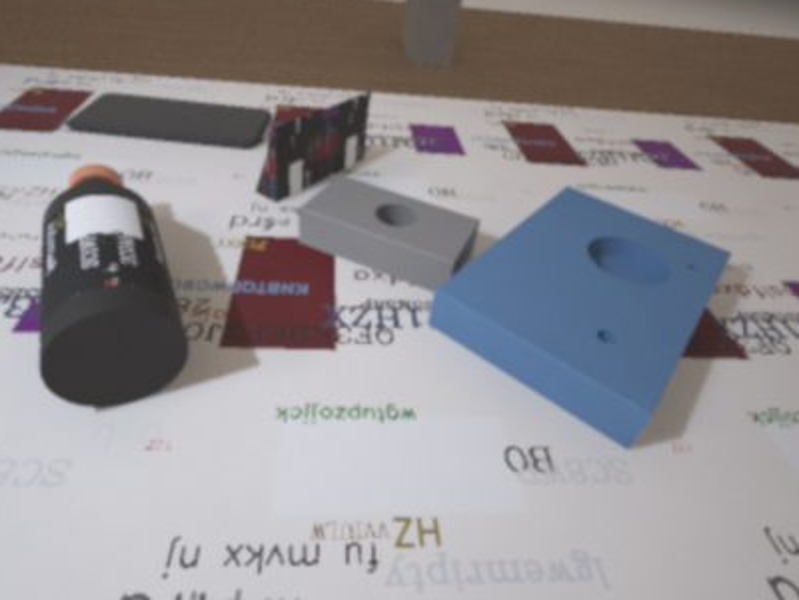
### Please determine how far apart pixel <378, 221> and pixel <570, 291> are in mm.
114

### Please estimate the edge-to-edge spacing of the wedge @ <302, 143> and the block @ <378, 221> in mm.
33

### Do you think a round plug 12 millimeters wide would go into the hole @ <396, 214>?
Yep.

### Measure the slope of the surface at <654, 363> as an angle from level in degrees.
0

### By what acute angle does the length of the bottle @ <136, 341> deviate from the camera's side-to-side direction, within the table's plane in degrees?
62

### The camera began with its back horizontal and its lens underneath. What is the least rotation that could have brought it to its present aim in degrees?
49

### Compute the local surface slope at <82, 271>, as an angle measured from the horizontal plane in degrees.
13

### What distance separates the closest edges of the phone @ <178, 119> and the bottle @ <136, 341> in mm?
115

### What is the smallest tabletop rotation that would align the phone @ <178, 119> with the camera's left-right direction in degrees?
0

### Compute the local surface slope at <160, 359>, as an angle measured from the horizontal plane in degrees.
90

